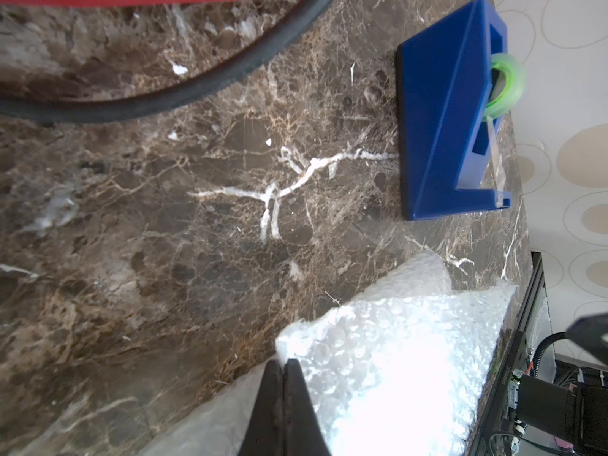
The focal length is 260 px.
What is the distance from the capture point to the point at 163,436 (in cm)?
11.2

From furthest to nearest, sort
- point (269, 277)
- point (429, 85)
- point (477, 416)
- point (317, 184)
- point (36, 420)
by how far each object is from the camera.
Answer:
point (477, 416) > point (429, 85) > point (317, 184) > point (269, 277) > point (36, 420)

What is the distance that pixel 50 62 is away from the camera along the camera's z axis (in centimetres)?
8.9

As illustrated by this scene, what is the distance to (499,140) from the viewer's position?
0.43m

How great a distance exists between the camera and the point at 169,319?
115mm

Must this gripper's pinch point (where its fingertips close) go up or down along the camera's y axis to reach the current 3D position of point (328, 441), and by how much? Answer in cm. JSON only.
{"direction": "down", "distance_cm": 6.5}

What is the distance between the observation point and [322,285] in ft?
0.59

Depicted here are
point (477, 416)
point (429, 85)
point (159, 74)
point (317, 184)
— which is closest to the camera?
point (159, 74)

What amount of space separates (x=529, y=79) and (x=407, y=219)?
0.46 meters

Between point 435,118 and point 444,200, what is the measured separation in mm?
63

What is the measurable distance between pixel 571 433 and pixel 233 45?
0.56 metres

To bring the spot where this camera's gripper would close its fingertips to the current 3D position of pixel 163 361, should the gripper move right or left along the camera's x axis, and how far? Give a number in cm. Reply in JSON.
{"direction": "left", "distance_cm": 5.7}

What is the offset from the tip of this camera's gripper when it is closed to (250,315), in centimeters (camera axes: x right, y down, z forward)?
(-2.2, -0.4, 4.8)

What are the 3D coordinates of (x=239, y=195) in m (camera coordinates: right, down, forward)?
(-0.036, -0.017, 0.140)

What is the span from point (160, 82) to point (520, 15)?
0.62 meters

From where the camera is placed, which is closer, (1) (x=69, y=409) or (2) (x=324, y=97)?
(1) (x=69, y=409)

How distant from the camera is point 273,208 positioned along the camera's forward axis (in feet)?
0.51

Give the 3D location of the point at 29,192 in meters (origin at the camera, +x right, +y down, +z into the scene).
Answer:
(-0.101, -0.012, 0.085)

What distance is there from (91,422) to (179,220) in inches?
3.33

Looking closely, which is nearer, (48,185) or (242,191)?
(48,185)

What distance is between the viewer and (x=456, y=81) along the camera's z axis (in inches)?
8.20

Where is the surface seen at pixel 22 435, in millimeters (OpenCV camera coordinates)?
(-101, 70, 83)

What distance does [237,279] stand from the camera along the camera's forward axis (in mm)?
138

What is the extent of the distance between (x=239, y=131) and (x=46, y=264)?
0.335 feet

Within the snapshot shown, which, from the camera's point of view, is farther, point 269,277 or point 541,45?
point 541,45

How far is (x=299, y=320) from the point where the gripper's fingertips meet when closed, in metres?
0.07

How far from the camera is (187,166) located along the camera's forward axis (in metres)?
0.12
